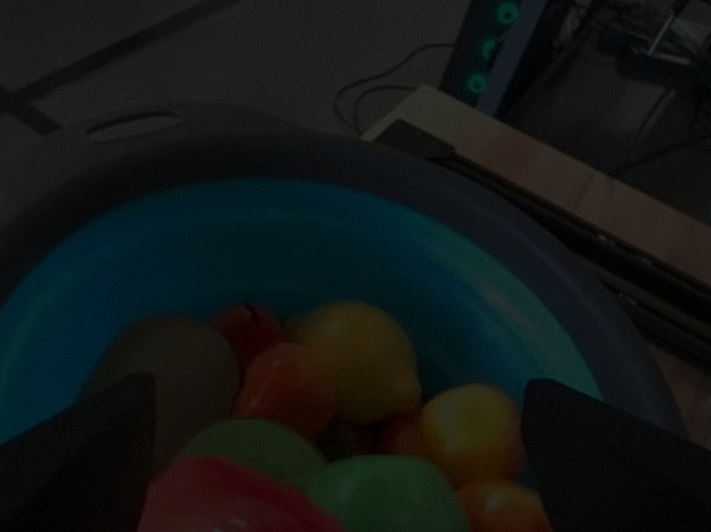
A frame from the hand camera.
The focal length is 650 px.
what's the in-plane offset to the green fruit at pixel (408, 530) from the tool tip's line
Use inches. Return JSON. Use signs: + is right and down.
{"right_in": 0.8, "down_in": 1.9}
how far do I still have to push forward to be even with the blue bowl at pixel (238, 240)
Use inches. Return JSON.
{"estimate_in": 5.4}
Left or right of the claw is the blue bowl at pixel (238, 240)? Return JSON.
{"estimate": "left"}
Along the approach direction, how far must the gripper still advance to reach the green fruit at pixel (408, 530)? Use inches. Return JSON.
{"estimate_in": 1.2}
